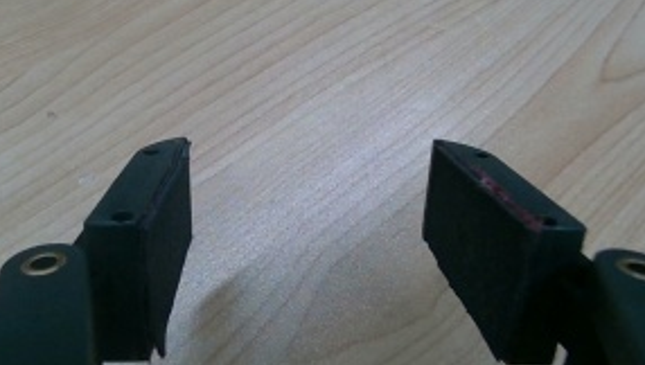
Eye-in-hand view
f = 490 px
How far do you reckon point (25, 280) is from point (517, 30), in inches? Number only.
6.6
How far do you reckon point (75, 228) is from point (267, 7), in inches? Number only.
4.1
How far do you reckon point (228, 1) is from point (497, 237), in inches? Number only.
5.6
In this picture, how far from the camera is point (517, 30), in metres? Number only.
0.174
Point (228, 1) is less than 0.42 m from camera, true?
Yep.
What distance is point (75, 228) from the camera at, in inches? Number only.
4.9
